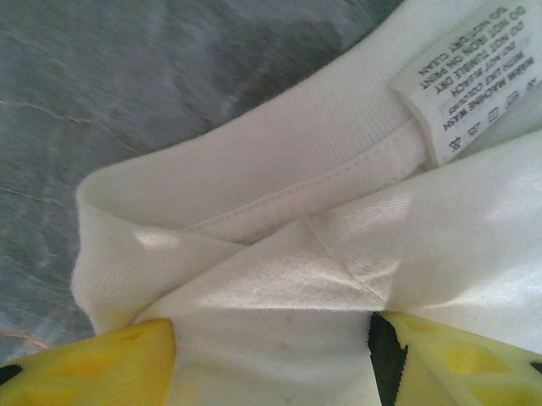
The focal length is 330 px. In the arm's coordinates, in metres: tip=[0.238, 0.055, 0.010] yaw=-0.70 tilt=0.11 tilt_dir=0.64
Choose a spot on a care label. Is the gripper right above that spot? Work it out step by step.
Care label: at (461, 80)
Spot straight below the gripper: (271, 326)
Gap right in the image ≈ 0.042 m
Gap up in the image ≈ 0.064 m
Image right, in the arm's axes = (cos(yaw), sin(yaw)) = (cos(-0.70), sin(-0.70)) = (0.765, -0.644)
Image up, in the arm's axes = (-sin(yaw), cos(yaw)) = (0.644, 0.765)
Move = gap right * image right + gap up * image up = 0.042 * (0.765, -0.644) + 0.064 * (0.644, 0.765) = (0.073, 0.022) m
New position = tip + move = (0.238, 0.055) + (0.073, 0.022) = (0.311, 0.077) m
Length of the move = sqrt(0.073^2 + 0.022^2) = 0.076 m
Lined up (within 0.02 m)? 0.076 >= 0.02, so no
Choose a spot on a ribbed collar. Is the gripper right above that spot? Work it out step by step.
Ribbed collar: at (279, 161)
Spot straight below the gripper: (271, 326)
Gap right in the image ≈ 0.003 m
Gap up in the image ≈ 0.047 m
Image right, in the arm's axes = (cos(yaw), sin(yaw)) = (cos(-0.70), sin(-0.70)) = (0.765, -0.644)
Image up, in the arm's axes = (-sin(yaw), cos(yaw)) = (0.644, 0.765)
Move = gap right * image right + gap up * image up = 0.003 * (0.765, -0.644) + 0.047 * (0.644, 0.765) = (0.033, 0.034) m
New position = tip + move = (0.238, 0.055) + (0.033, 0.034) = (0.271, 0.089) m
Length of the move = sqrt(0.033^2 + 0.034^2) = 0.047 m
Lined up (within 0.02 m)? 0.047 >= 0.02, so no
